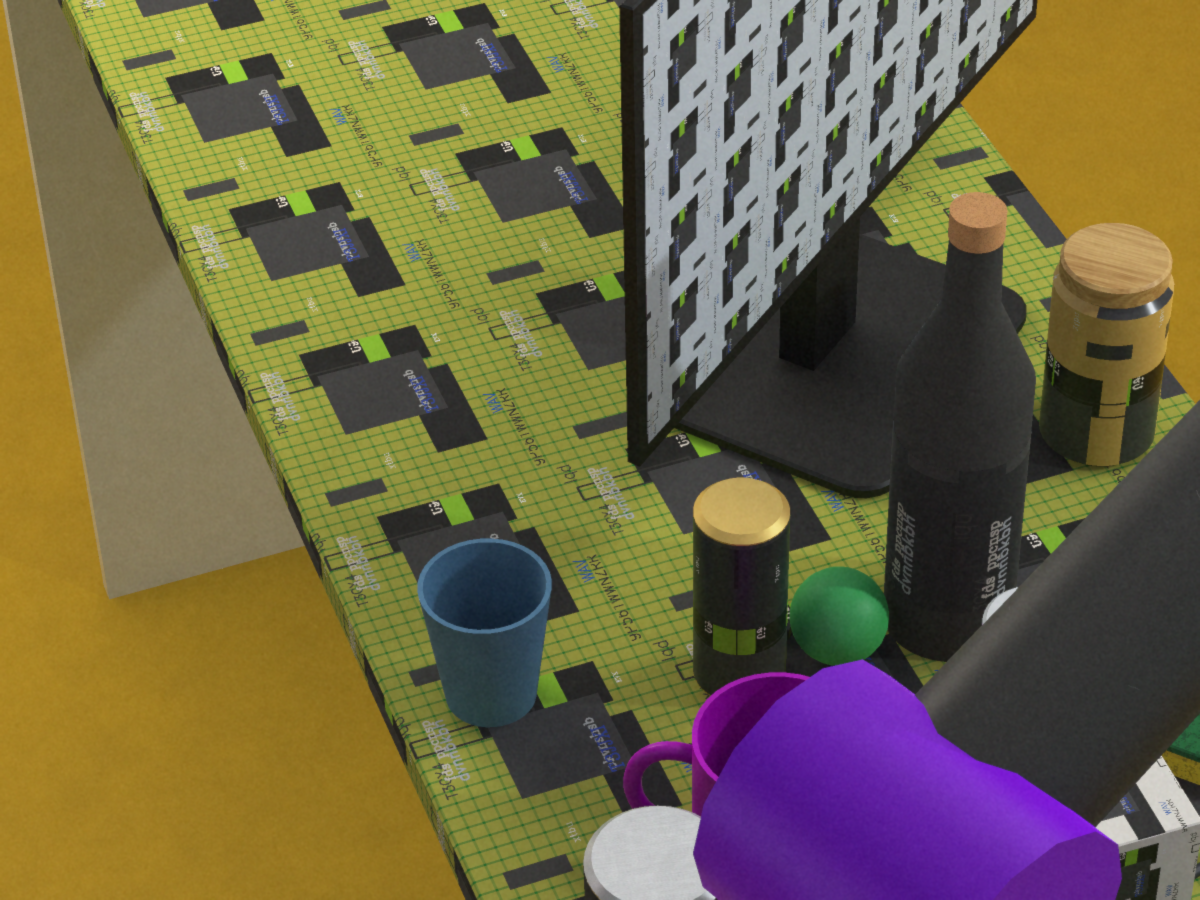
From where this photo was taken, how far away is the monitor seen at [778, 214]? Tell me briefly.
The monitor seen at [778, 214] has a depth from the camera of 1.88 m.
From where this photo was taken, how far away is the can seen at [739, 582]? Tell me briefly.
The can seen at [739, 582] has a depth from the camera of 1.78 m.
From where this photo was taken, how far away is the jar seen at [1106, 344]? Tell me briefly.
The jar seen at [1106, 344] has a depth from the camera of 1.92 m.
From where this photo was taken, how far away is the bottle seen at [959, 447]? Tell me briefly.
The bottle seen at [959, 447] has a depth from the camera of 1.76 m.
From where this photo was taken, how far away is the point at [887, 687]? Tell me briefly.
The point at [887, 687] has a depth from the camera of 1.03 m.
